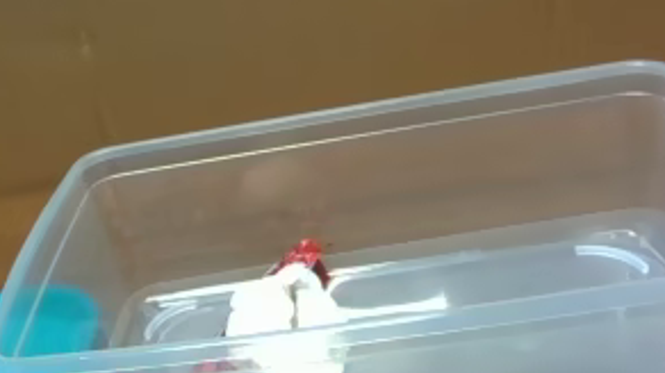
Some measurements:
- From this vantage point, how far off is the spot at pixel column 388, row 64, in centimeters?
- Roughly 60.8cm.
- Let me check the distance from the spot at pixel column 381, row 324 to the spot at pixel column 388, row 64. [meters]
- Roughly 0.393m.
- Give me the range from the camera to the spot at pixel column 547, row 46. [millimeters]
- Roughly 613mm.
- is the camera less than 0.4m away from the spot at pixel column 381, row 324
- Yes.
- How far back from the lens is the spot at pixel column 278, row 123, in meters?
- Roughly 0.407m.
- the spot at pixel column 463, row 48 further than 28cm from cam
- Yes.
